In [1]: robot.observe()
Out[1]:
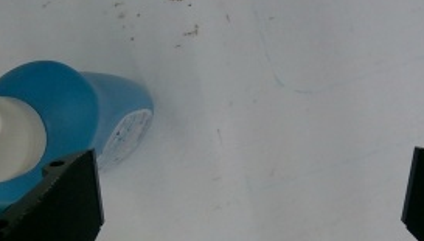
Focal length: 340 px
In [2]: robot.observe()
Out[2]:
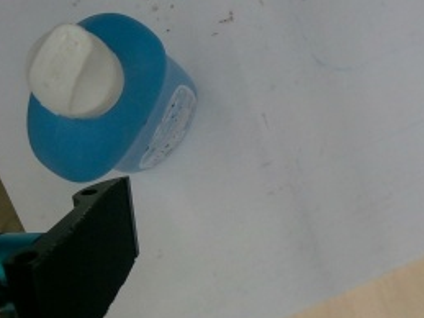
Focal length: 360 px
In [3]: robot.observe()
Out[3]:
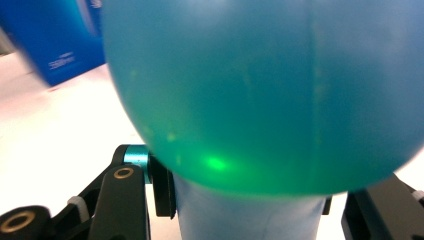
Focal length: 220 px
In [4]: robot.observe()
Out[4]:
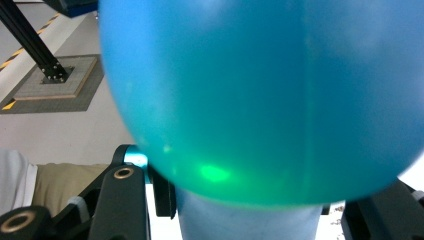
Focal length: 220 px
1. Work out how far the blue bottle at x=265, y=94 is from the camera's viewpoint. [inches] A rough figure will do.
2 in.
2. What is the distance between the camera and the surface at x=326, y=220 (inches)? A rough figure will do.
9 in.
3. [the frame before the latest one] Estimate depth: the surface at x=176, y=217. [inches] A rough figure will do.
7 in.
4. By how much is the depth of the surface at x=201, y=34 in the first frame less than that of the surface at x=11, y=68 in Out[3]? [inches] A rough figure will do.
4 in.
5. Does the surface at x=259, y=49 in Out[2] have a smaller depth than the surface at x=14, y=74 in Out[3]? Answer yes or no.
Yes.
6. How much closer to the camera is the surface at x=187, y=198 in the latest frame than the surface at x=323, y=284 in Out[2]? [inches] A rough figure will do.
10 in.
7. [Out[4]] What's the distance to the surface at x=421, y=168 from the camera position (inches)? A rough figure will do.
10 in.
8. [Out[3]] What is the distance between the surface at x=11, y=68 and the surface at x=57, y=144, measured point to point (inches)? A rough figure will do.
11 in.
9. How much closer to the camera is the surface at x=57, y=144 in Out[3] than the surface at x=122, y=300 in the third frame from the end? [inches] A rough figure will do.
4 in.
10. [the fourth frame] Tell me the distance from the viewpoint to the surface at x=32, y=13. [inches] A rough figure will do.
99 in.
